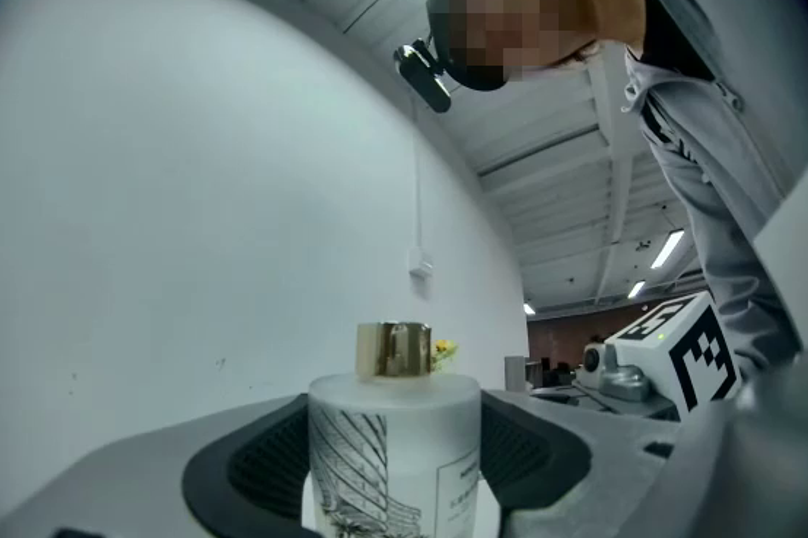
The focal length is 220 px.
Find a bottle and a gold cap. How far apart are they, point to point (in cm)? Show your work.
Bottle: at (393, 429), depth ≈ 5.8 cm
Gold cap: at (390, 349), depth ≈ 7.7 cm
Difference across the image ≈ 2.0 cm
Depth difference = 7.7 - 5.8 = 1.9 cm
Total distance = sqrt(difference across the image^2 + depth difference^2) = sqrt(2.0^2 + 1.9^2) = 2.8 cm
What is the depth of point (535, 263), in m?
3.380
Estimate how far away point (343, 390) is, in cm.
7.0
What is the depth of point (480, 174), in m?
1.797
